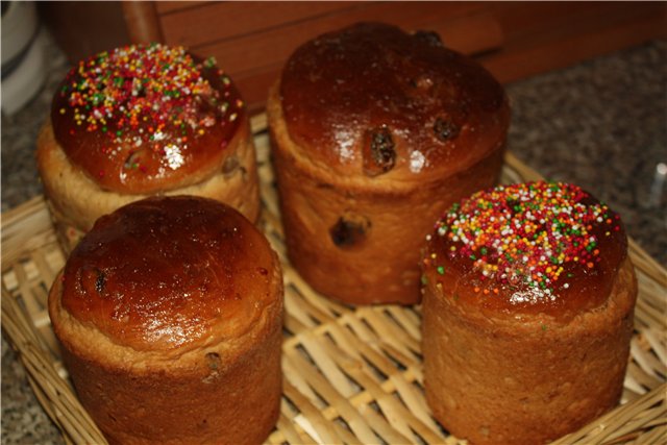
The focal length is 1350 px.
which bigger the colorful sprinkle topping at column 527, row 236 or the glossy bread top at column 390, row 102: the glossy bread top
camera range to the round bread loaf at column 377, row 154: 61.4 centimeters
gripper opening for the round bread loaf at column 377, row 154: 10.9 centimeters
